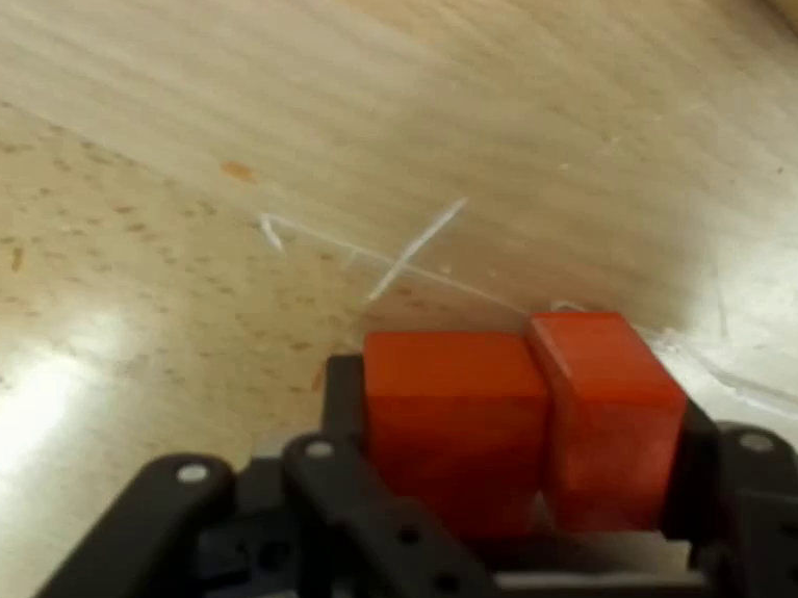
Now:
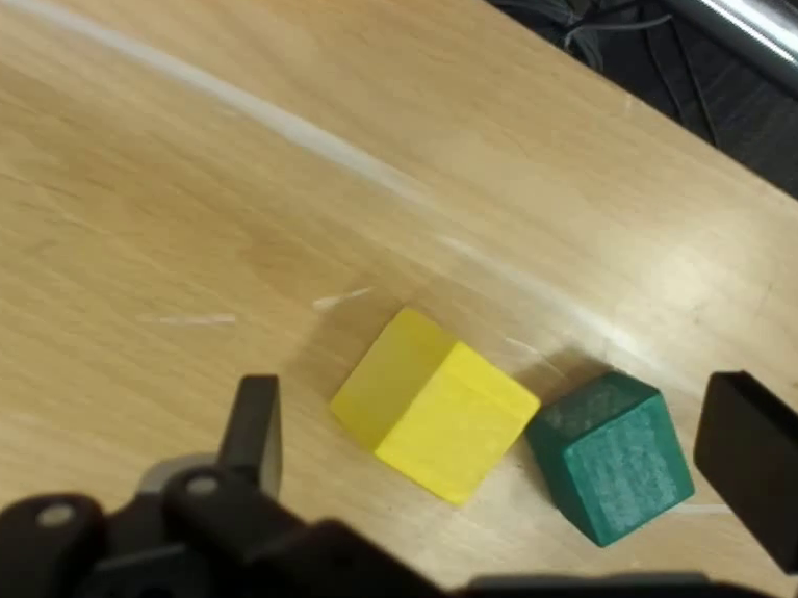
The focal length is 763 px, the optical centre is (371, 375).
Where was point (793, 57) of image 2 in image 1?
out of view
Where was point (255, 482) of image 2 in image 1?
on the gripper
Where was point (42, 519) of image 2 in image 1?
on the gripper
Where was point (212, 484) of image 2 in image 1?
on the gripper
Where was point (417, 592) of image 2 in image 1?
on the gripper
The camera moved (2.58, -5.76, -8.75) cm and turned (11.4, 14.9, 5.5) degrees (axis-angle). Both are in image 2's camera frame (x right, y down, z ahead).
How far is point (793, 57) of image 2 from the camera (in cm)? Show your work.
Same point in image 1: out of view, so can't triangulate
Estimated depth ~ 27.3 cm
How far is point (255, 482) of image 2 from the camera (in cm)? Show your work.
Same point in image 1: it moves with the camera, so can't triangulate
Estimated depth ~ 12.3 cm
